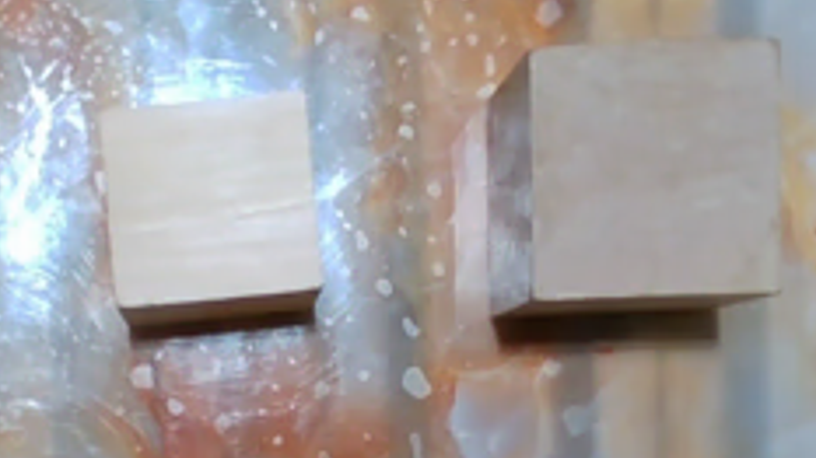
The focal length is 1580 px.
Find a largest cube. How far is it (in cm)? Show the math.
Pixel: (632, 204)
Edges: (628, 43), (634, 309)
Apparent size = sqrt((634 - 628)^2 + (309 - 43)^2) = 266 px
Real size ≈ 6.1 cm
Distance = focal length * real size / apparent size = 1580 * 6.1 / 266 = 36.2 cm
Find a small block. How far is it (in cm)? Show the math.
Pixel: (211, 183)
Edges: (108, 220), (314, 202)
Apparent size = sqrt((314 - 108)^2 + (220 - 202)^2) = 207 px
Real size ≈ 4.9 cm
Distance = focal length * real size / apparent size = 1580 * 4.9 / 207 = 37.4 cm
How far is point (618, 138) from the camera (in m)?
0.36
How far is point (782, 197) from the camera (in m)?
0.42
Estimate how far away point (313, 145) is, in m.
0.42
